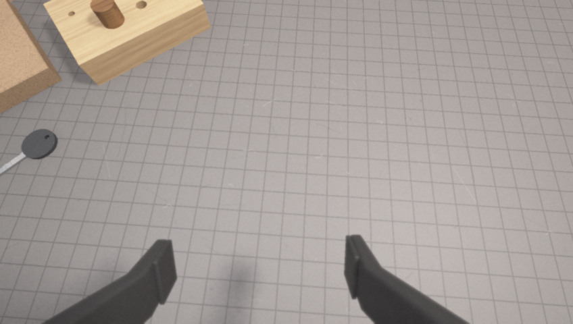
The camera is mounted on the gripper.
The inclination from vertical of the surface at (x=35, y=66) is 90 deg.
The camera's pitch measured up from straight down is 21 deg.
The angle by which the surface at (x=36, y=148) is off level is 0 deg.
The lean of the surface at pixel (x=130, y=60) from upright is 0 deg.
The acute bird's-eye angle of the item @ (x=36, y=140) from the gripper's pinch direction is 35 deg.
